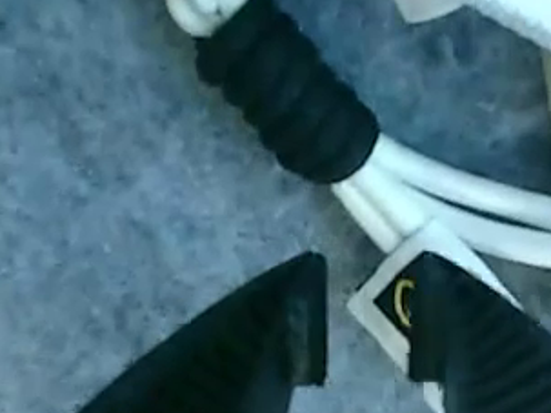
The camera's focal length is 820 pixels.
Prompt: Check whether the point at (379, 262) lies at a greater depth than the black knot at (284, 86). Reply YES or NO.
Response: YES

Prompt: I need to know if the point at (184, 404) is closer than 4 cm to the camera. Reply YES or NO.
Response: NO

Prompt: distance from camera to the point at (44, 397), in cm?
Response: Around 17.5 cm

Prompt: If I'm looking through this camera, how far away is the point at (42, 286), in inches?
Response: Around 6.5 in

